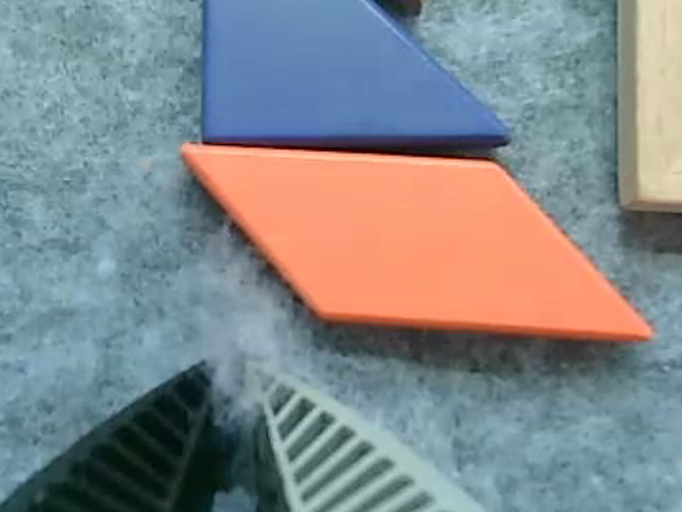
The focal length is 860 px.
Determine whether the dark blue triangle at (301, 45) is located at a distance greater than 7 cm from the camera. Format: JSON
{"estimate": true}

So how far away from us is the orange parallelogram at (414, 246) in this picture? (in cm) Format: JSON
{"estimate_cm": 12.6}

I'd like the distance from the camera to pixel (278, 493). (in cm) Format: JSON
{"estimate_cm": 10.3}

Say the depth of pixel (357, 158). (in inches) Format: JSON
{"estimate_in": 5.0}

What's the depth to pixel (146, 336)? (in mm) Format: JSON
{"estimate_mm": 134}

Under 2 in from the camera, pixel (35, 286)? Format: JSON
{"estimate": false}

